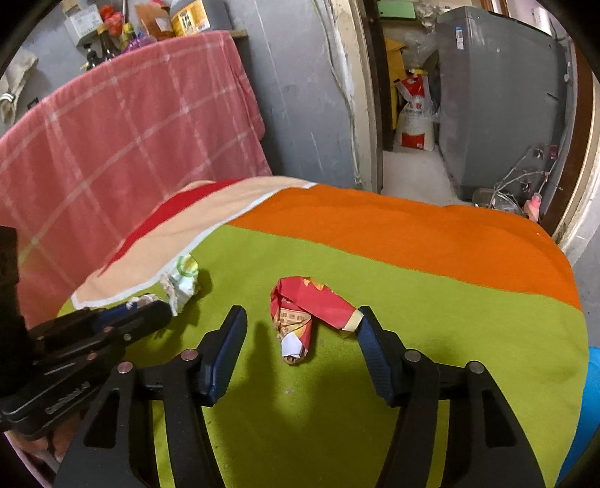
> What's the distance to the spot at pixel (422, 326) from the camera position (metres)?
0.109
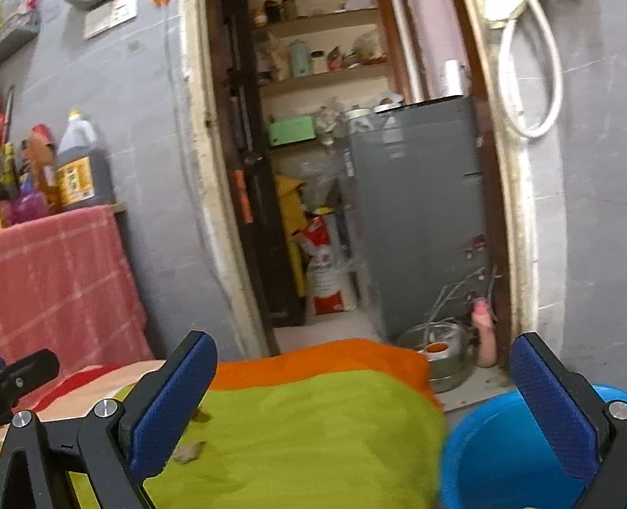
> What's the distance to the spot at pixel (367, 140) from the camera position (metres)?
1.048
